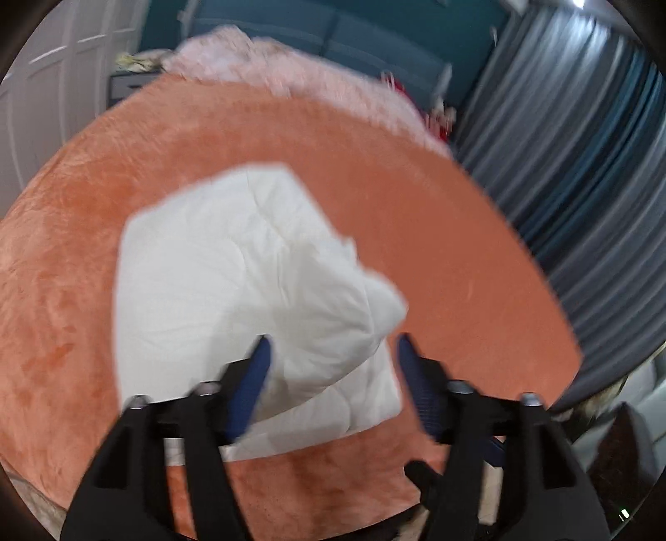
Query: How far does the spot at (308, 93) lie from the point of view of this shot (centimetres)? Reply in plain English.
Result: From the lens, the spot at (308, 93) is about 106.7 cm away.
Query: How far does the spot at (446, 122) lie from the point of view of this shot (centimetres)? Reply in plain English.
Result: In camera coordinates, the spot at (446, 122) has a depth of 182.7 cm.
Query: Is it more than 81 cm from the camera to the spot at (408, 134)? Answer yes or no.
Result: yes
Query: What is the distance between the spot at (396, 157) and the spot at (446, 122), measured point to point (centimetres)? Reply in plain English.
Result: From the spot at (396, 157) to the spot at (446, 122) it is 145.6 cm.
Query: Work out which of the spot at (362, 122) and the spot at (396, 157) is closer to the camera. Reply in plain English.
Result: Comparing the spot at (362, 122) with the spot at (396, 157), the nearer to the camera is the spot at (396, 157).
